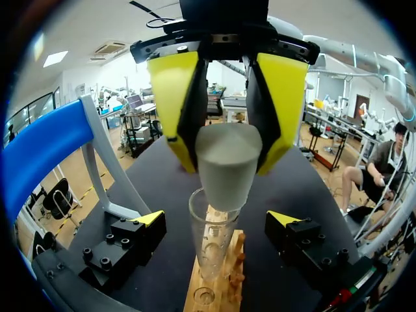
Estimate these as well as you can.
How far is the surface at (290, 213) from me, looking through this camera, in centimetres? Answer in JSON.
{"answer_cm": 28}
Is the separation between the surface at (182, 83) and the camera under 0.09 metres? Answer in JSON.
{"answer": true}
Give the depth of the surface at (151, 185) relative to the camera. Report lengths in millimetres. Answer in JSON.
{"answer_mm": 362}
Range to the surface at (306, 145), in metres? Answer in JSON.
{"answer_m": 2.50}
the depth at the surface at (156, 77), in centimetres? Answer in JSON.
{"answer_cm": 7}
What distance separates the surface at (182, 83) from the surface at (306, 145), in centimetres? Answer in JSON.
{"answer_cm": 317}
